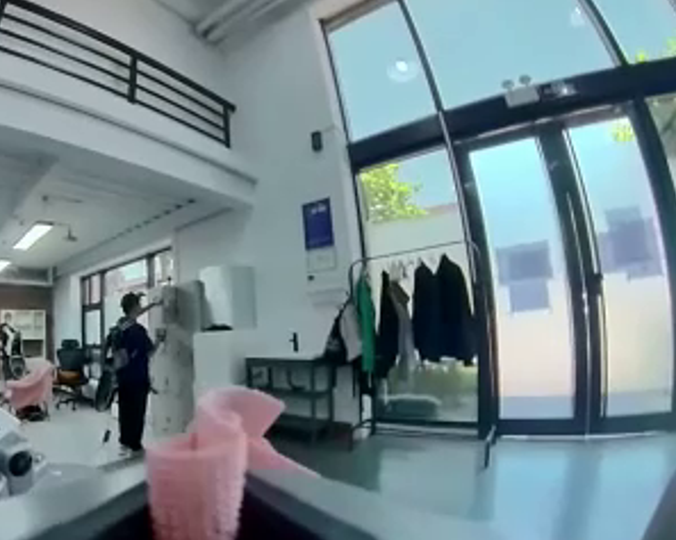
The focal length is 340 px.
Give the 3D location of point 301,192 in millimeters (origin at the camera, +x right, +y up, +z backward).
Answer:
(-323, 735, -3244)

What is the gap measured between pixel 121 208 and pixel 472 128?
147.58 inches

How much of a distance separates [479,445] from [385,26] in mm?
3904

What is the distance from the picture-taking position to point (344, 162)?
3.204 m

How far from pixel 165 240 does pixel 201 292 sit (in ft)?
4.251

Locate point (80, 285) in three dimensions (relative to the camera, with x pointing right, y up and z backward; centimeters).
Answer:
(-434.6, -24.0, -472.6)

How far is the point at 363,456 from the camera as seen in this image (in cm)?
241.9

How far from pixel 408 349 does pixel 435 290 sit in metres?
0.472

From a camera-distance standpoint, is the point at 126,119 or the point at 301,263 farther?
the point at 301,263

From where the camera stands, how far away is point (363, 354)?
8.521 ft

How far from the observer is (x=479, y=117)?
114.41 inches

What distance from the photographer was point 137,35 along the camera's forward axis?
8.988 feet

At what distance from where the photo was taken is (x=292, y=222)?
10.716 feet

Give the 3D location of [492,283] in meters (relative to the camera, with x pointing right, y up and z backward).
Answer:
(1.235, -0.098, -2.811)

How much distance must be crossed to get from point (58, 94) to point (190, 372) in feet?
9.321

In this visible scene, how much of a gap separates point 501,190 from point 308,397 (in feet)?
7.605

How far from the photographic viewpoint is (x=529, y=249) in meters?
2.734

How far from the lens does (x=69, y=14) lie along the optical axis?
80.79 inches

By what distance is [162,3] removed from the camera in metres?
3.194
